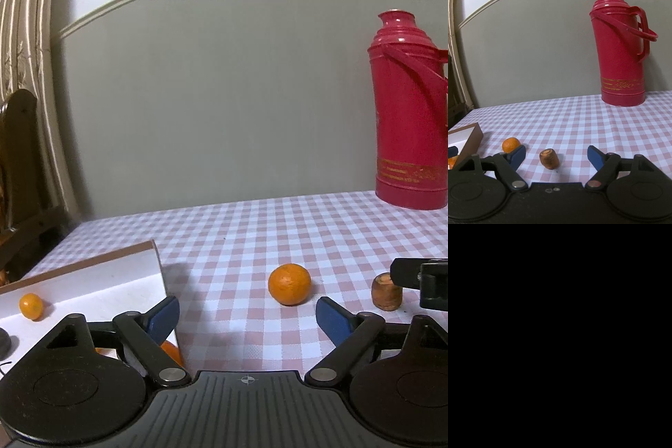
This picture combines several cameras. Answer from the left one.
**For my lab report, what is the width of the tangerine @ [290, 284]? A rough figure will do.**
about 40 mm

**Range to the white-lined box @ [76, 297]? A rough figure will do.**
about 264 mm

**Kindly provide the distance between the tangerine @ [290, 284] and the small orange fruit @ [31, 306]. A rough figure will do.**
about 294 mm

